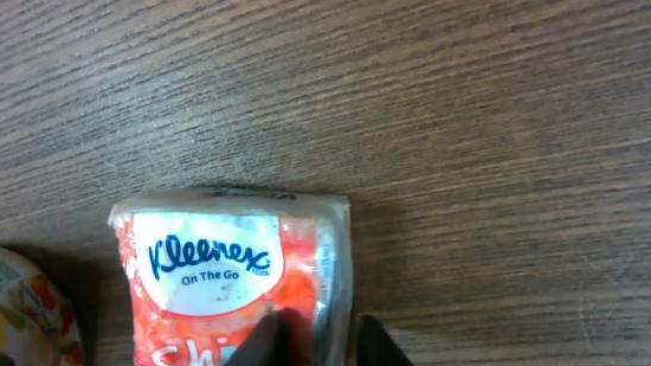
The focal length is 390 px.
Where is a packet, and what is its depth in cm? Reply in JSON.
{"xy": [234, 252], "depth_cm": 8.7}
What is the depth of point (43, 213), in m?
0.131
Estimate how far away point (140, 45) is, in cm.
10.9
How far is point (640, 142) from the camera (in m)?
0.080
